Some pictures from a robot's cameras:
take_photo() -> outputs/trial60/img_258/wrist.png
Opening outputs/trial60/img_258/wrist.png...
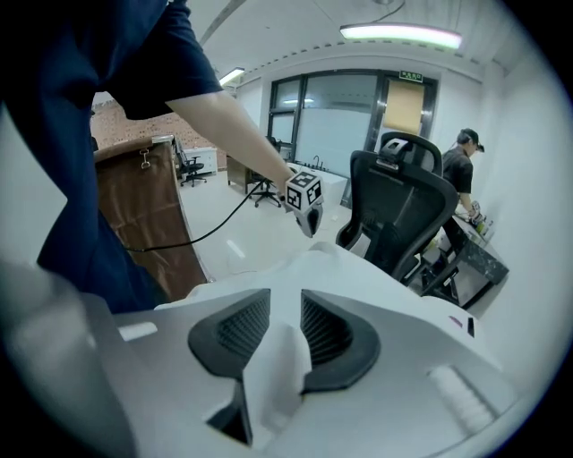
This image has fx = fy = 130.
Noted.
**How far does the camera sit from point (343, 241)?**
2.8 ft

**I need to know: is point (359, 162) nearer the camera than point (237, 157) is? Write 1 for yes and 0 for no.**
0

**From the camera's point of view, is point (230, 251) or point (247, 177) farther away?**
Point (247, 177)

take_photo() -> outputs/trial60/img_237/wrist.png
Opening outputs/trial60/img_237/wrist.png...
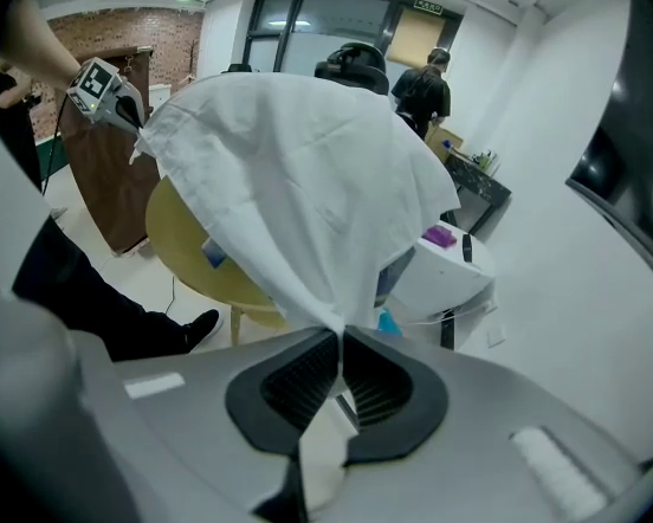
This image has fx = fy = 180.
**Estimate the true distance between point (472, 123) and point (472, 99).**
1.0 ft

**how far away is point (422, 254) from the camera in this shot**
2.6 ft

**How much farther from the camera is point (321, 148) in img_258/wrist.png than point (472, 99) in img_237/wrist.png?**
4.7 ft

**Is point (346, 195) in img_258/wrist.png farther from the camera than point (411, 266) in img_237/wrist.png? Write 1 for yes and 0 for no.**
1

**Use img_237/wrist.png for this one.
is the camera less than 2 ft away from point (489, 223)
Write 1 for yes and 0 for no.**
0

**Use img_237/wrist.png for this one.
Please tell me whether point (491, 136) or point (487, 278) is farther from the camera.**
Point (491, 136)

